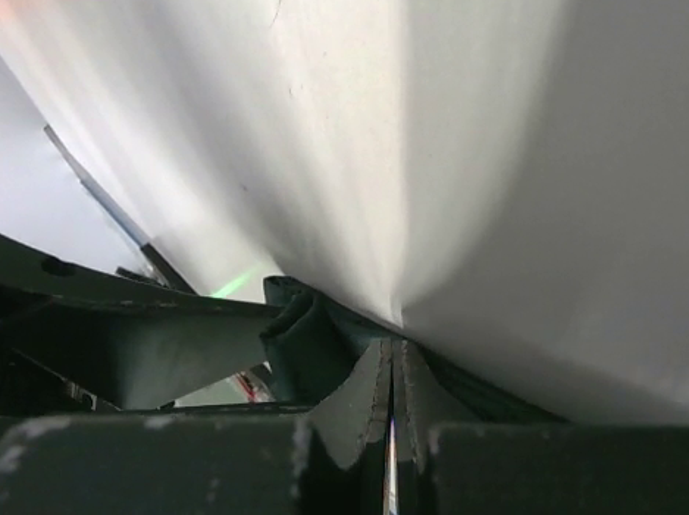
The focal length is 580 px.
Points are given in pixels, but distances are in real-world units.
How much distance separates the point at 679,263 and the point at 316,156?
3.34 inches

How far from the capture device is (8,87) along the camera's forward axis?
0.605m

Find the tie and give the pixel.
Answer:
(306, 336)

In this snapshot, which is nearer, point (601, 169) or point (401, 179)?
point (601, 169)

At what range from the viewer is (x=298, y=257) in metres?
0.195

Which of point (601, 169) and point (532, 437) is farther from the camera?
point (601, 169)

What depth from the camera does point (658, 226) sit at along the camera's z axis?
6.9cm

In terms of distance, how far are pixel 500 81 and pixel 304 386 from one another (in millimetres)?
122

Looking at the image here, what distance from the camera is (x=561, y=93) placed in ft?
0.223

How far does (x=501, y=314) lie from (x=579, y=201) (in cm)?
4.1

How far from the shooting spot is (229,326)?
191 millimetres

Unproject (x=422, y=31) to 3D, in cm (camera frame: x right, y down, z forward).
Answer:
(1.1, -3.2, 8.1)

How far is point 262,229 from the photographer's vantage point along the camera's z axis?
20.9 centimetres

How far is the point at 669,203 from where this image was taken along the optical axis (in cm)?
6.5

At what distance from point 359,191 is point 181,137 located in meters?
0.114

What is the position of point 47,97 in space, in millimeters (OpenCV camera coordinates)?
(-225, -121, 452)

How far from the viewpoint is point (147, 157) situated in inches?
11.65

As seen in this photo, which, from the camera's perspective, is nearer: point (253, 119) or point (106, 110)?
point (253, 119)
